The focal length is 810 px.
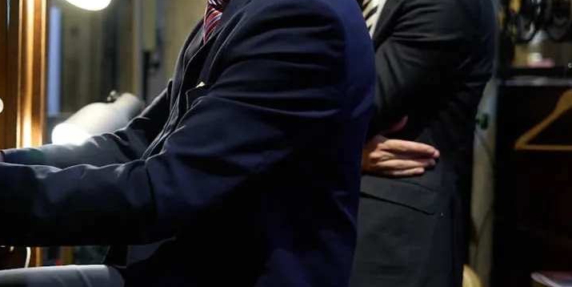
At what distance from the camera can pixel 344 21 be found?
96 cm

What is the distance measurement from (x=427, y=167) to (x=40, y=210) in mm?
905

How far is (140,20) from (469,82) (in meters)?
1.81

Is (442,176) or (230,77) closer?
(230,77)

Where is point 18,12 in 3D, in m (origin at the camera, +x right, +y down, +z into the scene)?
(-0.47, -0.23, 1.39)

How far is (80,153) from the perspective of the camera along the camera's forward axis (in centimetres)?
132

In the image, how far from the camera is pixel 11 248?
1366 millimetres

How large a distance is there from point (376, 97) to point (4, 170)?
818 mm

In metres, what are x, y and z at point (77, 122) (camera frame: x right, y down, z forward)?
(-0.45, -0.05, 1.73)

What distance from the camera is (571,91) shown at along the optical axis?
244cm

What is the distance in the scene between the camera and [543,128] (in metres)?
2.55

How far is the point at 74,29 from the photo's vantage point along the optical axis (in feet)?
9.98

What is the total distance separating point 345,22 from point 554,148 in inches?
65.1

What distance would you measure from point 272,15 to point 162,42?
7.61 feet

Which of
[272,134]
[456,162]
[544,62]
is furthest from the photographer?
[544,62]

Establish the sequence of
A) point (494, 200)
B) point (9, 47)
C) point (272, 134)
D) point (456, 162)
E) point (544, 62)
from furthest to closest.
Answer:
point (544, 62)
point (494, 200)
point (456, 162)
point (9, 47)
point (272, 134)

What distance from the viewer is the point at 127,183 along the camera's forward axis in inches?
33.9

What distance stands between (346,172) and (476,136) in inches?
72.2

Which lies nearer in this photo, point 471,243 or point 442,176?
point 442,176

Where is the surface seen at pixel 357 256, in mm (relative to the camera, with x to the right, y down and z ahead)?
(137, 218, 1556)

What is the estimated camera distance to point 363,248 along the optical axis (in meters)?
1.55

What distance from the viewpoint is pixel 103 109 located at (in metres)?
1.81
